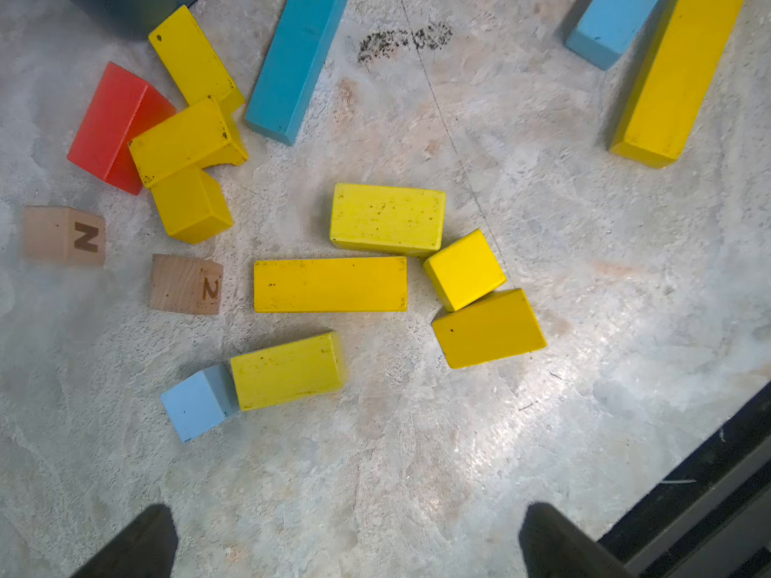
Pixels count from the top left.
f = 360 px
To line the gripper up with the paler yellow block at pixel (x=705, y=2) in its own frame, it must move 13.4 centimeters up.
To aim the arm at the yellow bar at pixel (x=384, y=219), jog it 1.9 centimeters right and 4.0 centimeters up.
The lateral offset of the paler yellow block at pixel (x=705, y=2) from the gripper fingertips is 18.3 centimeters right.
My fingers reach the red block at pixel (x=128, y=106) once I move 12.4 centimeters left, 9.0 centimeters up and 17.0 centimeters forward.
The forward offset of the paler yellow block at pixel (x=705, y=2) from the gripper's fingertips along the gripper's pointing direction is 16.9 centimeters.
